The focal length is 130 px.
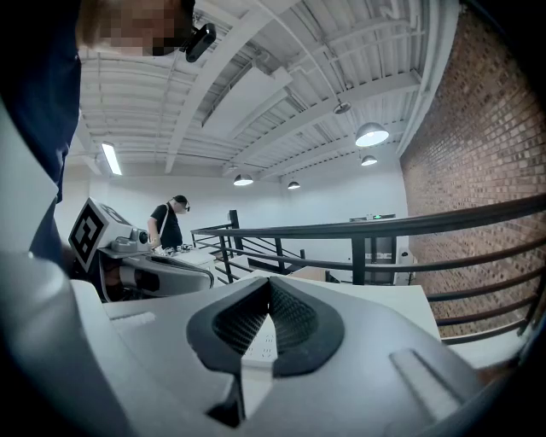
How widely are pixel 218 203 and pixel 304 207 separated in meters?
3.582

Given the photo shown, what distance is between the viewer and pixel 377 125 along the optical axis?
1153mm

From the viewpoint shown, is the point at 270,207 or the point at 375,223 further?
the point at 270,207

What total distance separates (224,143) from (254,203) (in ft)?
8.771

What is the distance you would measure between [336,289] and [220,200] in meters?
4.405

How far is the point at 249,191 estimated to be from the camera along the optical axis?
504.9 cm

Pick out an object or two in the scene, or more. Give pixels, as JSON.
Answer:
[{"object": "person", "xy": [168, 224]}, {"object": "strip", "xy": [260, 347]}]

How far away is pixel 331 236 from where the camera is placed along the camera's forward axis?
2.137ft

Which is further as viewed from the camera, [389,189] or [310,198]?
[310,198]

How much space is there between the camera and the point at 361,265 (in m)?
0.529

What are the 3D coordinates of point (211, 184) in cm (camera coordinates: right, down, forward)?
(-203.5, -101.3, 406.3)

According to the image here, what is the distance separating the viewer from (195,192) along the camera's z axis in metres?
3.714

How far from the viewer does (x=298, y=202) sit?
5839 millimetres

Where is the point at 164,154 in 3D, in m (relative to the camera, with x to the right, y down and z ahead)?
(-2.738, -1.530, 2.550)

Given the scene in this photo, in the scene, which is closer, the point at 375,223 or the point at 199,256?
the point at 375,223

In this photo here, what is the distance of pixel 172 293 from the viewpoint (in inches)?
4.10

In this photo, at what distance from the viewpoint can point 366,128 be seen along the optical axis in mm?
1241

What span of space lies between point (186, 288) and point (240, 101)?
2.027m
